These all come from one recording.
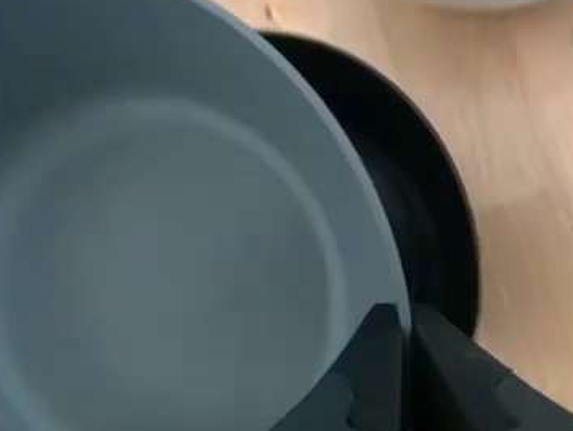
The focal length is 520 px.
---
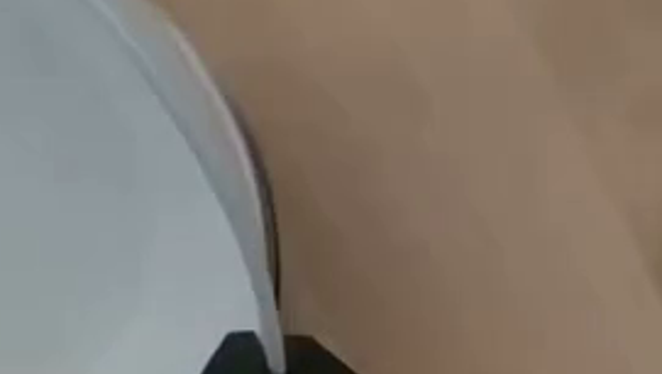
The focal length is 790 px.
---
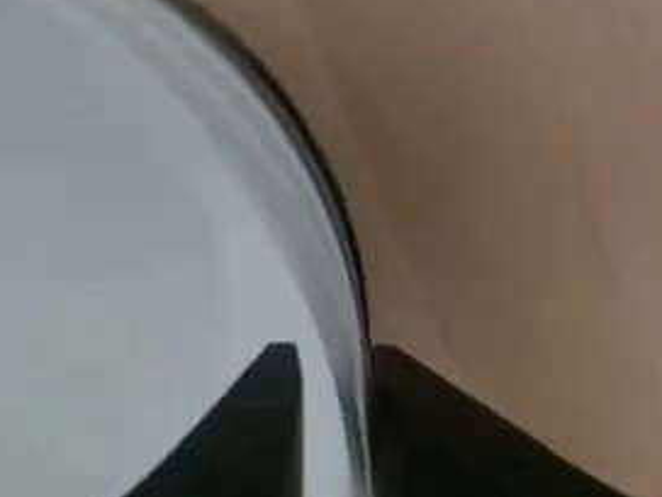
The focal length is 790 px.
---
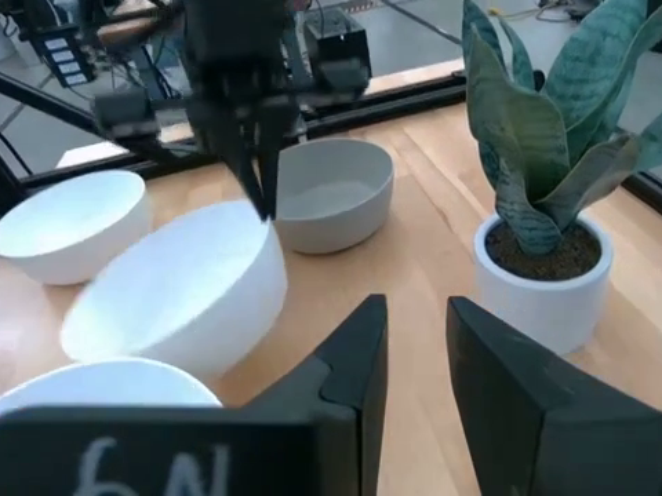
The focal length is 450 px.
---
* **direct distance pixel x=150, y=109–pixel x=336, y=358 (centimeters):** 28.5
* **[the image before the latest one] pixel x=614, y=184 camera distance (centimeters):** 20.2
